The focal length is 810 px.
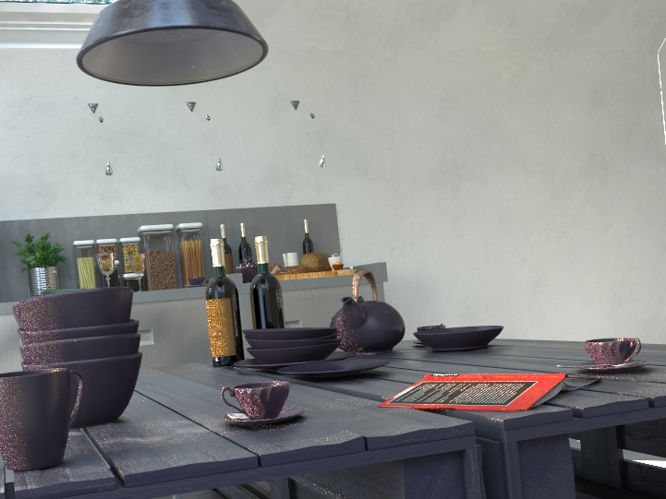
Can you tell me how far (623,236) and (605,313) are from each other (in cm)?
52

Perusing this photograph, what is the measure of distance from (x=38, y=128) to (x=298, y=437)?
354cm

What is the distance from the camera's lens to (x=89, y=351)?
1.17 meters

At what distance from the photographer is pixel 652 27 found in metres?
5.52

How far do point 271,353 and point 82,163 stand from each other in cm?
269

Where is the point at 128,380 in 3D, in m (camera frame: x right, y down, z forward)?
(-0.32, 0.20, 1.21)

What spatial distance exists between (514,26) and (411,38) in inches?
26.6

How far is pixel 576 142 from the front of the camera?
538 cm

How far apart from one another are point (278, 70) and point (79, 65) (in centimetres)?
292

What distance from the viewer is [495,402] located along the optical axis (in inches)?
43.4

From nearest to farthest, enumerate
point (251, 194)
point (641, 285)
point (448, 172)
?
point (251, 194)
point (448, 172)
point (641, 285)

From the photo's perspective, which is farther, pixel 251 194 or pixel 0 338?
pixel 251 194

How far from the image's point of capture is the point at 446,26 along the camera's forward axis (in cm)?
494

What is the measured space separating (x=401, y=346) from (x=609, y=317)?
11.0ft

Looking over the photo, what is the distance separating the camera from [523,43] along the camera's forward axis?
5240 millimetres

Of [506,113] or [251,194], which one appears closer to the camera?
[251,194]

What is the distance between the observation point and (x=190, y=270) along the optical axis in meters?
4.20

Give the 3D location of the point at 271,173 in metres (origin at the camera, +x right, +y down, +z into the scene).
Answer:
(-0.34, -0.42, 4.56)

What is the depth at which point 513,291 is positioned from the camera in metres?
5.11

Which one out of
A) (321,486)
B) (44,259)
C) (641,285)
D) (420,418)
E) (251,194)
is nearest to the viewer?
(420,418)

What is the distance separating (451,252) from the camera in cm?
496

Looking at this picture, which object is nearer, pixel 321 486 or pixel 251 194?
pixel 321 486

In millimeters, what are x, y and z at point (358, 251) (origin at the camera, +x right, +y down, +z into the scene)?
(146, 14, 4728)
